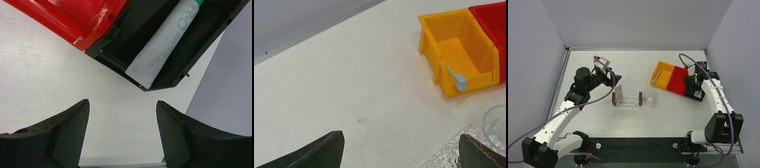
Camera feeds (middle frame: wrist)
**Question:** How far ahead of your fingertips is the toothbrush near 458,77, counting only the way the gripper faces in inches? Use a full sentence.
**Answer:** The along-axis distance from the fingertips to the toothbrush near 458,77 works out to 9.8 in.

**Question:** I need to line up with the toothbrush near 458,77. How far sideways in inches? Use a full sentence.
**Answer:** Measured sideways from the fingers, the position of the toothbrush near 458,77 is 3.7 in to the right.

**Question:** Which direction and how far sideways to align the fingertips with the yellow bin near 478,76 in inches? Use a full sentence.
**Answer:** Laterally, the yellow bin near 478,76 lies away from the gripper tips by 5.5 in to the right.

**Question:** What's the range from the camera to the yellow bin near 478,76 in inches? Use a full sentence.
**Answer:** The z-distance from the camera to the yellow bin near 478,76 is 18.8 in.

